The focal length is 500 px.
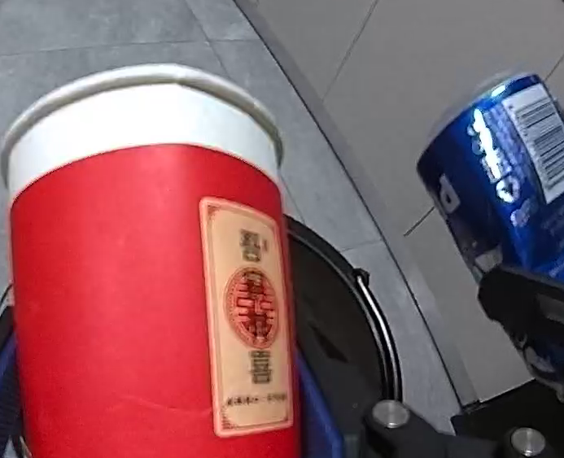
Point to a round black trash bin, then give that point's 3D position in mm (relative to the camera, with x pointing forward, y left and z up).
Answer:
(359,311), at (325, -53, -54)

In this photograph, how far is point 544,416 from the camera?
2.772ft

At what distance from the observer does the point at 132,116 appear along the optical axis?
81mm

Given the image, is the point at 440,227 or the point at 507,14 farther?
the point at 440,227

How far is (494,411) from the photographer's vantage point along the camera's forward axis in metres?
0.962

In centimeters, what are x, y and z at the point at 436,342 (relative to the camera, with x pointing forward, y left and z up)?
(116.0, -38.8, -27.5)

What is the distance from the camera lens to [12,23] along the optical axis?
1215mm

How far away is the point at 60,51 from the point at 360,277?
1233 millimetres

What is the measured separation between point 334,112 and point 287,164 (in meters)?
0.197

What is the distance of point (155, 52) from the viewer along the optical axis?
1.351m

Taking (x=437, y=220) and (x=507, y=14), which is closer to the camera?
(x=507, y=14)

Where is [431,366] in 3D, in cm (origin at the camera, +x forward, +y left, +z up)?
(114.6, -37.6, -32.9)

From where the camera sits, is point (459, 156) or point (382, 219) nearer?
point (459, 156)

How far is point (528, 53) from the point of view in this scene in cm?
79.0

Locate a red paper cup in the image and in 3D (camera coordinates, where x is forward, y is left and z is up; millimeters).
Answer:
(151, 311), at (73, 19, -13)

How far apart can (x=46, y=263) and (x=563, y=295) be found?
134 mm

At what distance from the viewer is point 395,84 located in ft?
3.637

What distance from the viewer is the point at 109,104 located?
81mm

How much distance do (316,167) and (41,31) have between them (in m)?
0.885
